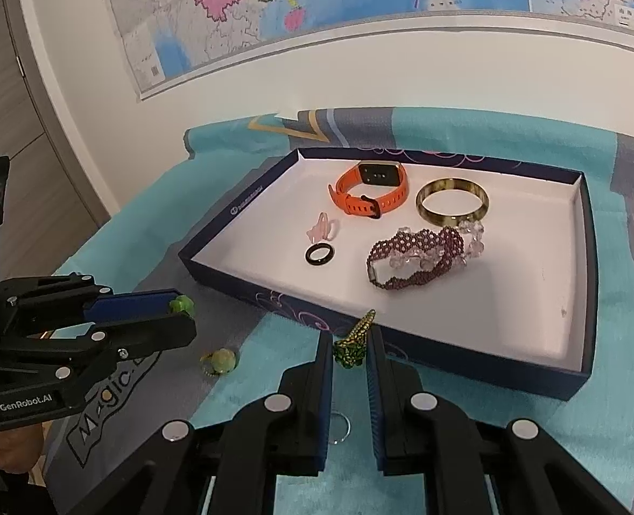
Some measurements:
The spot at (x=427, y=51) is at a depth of 28.9cm.
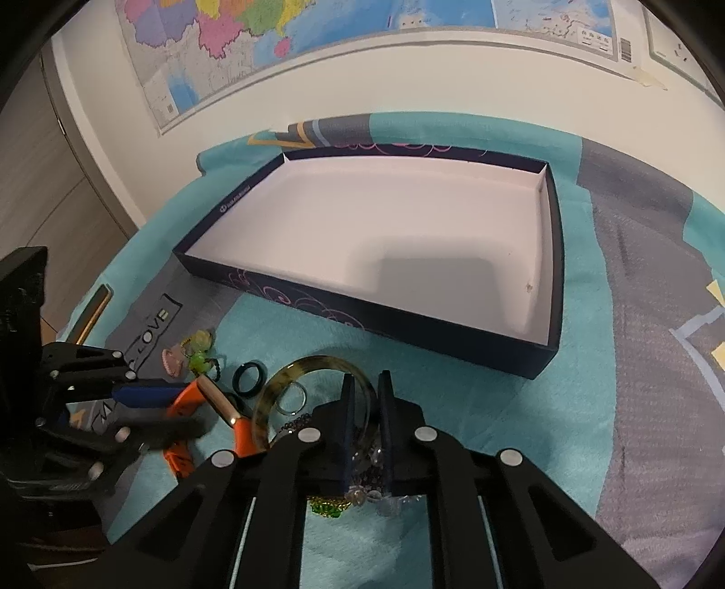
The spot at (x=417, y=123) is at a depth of 26.6cm.
